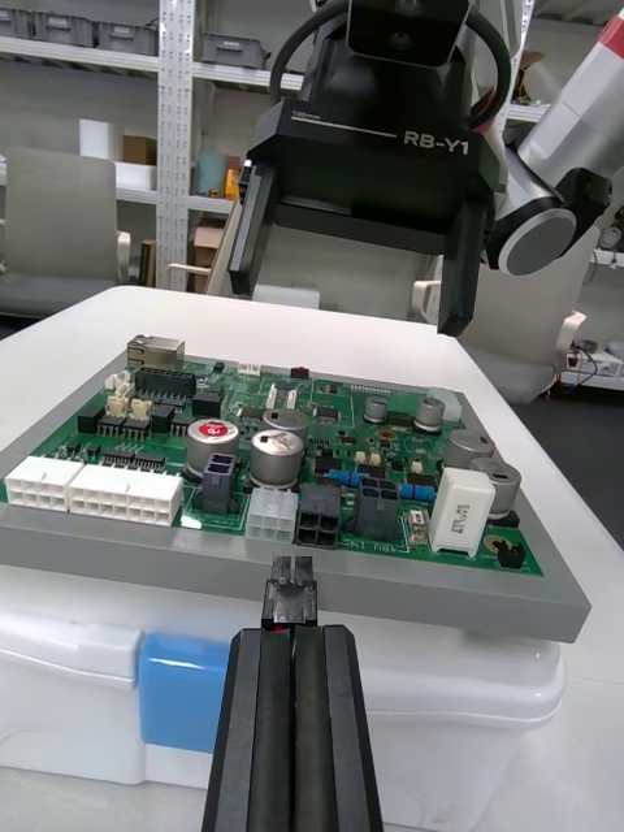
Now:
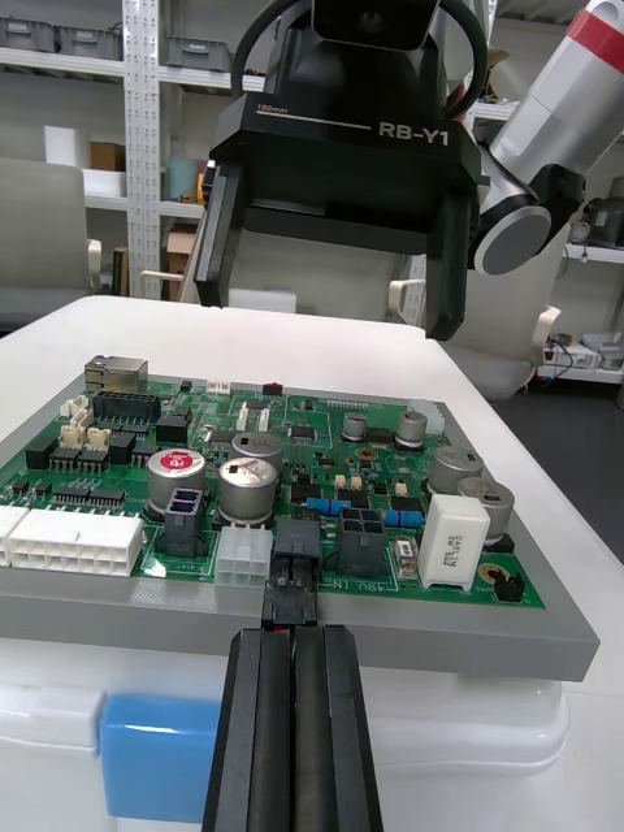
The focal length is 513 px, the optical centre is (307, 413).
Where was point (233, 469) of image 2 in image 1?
[264, 439]
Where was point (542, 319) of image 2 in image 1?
[567, 324]
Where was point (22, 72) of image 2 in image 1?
[61, 66]
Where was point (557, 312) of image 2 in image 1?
[582, 317]
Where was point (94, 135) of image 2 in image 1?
[127, 129]
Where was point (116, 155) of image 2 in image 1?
[147, 149]
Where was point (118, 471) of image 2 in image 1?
[159, 438]
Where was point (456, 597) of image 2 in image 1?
[462, 561]
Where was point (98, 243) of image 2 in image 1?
[127, 235]
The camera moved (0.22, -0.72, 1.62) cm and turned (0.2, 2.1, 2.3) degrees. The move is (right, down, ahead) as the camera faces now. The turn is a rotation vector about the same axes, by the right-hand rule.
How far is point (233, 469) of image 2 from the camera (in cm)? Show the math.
In image 1: (264, 439)
Lens distortion: small
Corrected for the turn = (264, 439) rotated by (-0.2, -2.1, -2.3) degrees = (246, 443)
Parallax in y = 443 - 469 = -26 px
Pixels from centre = 443 - 413 = 30 px
Depth = (focal length × move down - pixels from centre × move ahead) / parallax = (513 × (-0.72) - 30 × 1.62) / (-26) = (-369.36 - 48.6) / (-26) = -417.96 / (-26) = 16.1 cm
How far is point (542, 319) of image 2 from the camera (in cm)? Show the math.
In image 1: (567, 324)
Lens distortion: small
Corrected for the turn = (567, 324) rotated by (-0.2, -2.1, -2.3) degrees = (540, 318)
Parallax in x = 540 - 542 = -2 px, too small to triangulate
Depth by eye ≈ 180.0 cm
